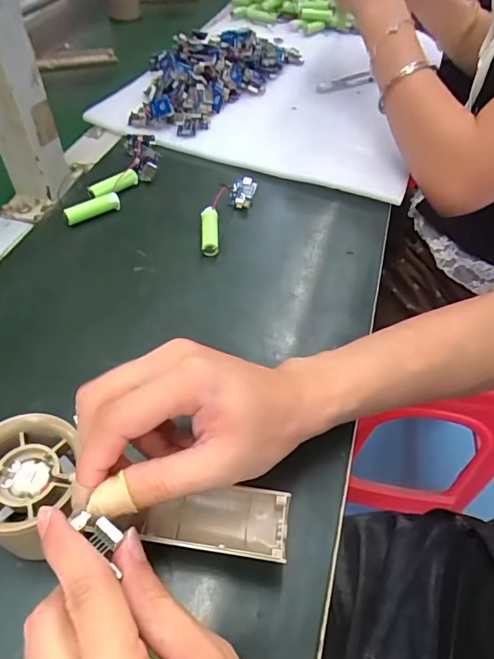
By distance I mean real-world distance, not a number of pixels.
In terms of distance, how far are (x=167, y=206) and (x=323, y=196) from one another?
0.512 feet

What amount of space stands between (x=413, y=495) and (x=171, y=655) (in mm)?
853

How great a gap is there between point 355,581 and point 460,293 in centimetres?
36.8

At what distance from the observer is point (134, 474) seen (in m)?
0.20

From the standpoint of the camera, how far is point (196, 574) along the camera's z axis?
0.790 feet

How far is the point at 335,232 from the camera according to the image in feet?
1.42

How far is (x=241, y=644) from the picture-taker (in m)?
0.23

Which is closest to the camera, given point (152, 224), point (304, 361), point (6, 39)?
point (304, 361)

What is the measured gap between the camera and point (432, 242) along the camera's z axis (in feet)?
2.05

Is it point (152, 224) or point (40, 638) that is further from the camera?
point (152, 224)

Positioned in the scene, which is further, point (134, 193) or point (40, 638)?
point (134, 193)

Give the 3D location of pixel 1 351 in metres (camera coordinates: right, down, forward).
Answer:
(-0.171, 0.015, 0.322)

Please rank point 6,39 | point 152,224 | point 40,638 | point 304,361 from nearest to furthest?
point 40,638
point 304,361
point 6,39
point 152,224

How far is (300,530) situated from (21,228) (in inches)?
13.34

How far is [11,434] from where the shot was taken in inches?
9.05

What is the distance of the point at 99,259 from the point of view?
1.263ft

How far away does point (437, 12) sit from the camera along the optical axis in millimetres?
658

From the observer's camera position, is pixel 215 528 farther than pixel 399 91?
No

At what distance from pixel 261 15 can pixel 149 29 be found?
0.19 m

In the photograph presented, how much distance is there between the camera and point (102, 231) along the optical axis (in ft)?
1.34

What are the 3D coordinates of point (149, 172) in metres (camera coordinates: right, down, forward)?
(-0.096, -0.156, 0.457)

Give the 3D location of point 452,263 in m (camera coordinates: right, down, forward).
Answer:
(0.269, -0.087, 0.605)

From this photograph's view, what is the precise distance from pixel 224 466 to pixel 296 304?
0.621 ft
